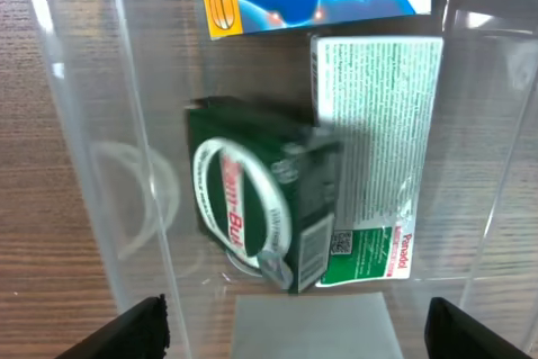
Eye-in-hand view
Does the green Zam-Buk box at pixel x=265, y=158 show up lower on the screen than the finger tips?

No

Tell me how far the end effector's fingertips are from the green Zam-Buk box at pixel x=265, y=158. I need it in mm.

Roughly 61 mm

